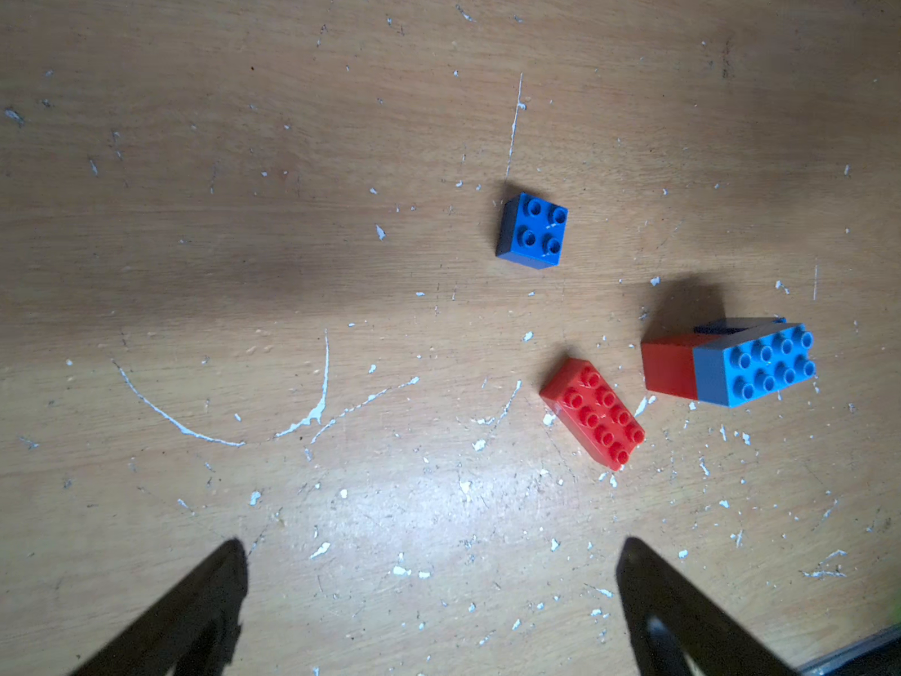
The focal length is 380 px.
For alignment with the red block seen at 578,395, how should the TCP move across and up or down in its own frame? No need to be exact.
10 cm right / 4 cm down

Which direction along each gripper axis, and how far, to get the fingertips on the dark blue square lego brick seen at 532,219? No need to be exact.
7 cm right / 5 cm up / 16 cm forward

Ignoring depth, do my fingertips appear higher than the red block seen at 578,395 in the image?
no

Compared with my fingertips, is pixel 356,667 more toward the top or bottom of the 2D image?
bottom

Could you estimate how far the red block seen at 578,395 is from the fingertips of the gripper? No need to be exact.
17 cm

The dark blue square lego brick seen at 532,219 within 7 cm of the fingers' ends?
no

